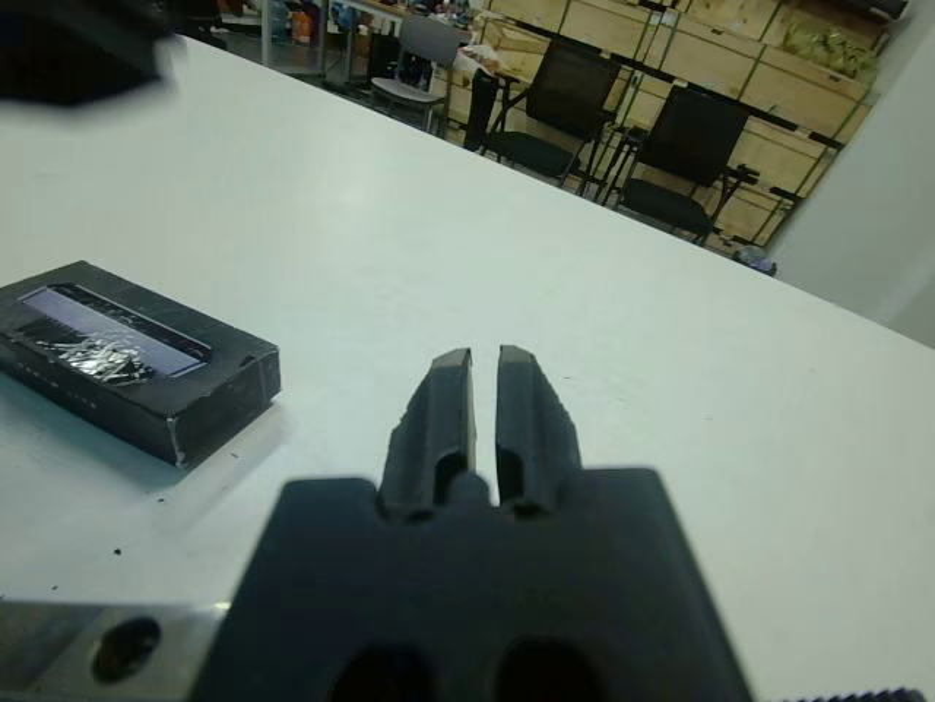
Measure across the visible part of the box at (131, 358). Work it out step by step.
Real size: about 6.3 cm
Opposite edges: (101, 428), (158, 296)
Size in pixels = sqrt((158 - 101)^2 + (428 - 296)^2) = 144 px
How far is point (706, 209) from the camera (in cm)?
283.5
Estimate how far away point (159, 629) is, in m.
0.125
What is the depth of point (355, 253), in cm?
33.0
